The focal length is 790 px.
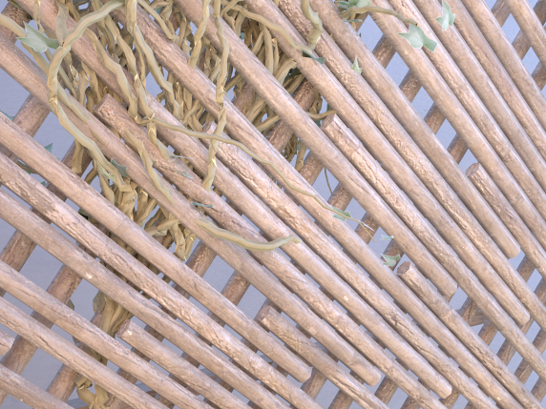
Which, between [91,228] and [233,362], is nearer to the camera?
[91,228]

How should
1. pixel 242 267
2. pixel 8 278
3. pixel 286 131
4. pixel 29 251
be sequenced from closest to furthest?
1. pixel 8 278
2. pixel 29 251
3. pixel 242 267
4. pixel 286 131

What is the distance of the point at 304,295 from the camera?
4.52 feet

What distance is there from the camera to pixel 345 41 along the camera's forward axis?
1424 millimetres

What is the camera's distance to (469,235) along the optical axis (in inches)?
62.1

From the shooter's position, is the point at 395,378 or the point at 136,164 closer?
the point at 136,164

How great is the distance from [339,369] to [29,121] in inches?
24.3

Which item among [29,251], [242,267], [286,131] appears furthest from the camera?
[286,131]

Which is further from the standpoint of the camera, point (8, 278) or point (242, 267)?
point (242, 267)

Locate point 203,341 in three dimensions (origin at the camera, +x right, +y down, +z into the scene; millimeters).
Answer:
(-114, 212, 1285)

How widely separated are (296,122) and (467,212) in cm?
40

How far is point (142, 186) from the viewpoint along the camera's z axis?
125 centimetres

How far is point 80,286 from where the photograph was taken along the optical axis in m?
2.61

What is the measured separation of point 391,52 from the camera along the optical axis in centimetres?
154

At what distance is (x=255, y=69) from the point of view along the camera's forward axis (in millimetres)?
1336

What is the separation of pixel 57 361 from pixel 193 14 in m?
1.59

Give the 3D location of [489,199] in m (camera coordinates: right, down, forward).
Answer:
(0.42, -0.01, 1.60)

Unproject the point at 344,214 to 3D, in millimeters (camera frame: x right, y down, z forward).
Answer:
(101, 15, 1183)

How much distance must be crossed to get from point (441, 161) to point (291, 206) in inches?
13.0

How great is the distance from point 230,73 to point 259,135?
126 mm

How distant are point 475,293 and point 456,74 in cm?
39

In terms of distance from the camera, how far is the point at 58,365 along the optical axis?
257 centimetres

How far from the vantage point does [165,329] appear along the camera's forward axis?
4.09 ft
